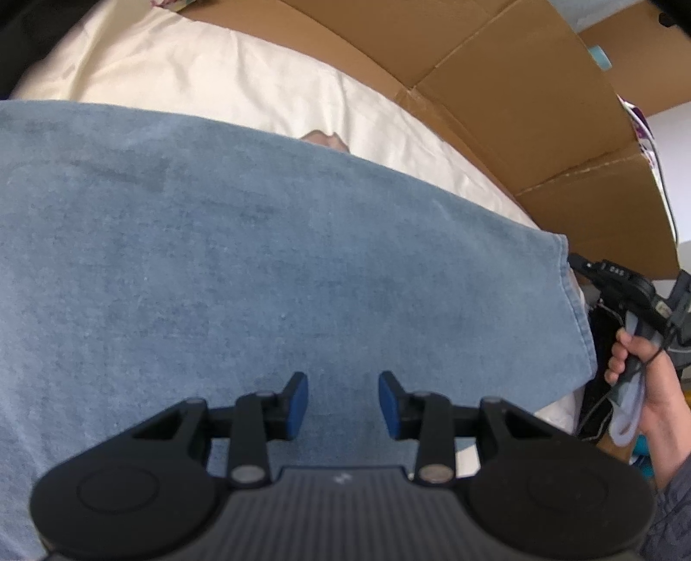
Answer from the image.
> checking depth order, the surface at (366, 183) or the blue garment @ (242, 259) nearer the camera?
the blue garment @ (242, 259)
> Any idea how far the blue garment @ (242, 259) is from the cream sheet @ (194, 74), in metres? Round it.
0.16 metres
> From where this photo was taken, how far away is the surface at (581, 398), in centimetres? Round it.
36 centimetres
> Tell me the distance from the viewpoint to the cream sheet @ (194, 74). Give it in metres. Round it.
0.18 metres
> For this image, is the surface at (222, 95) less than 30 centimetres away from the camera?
yes
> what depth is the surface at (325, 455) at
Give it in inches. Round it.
7 inches
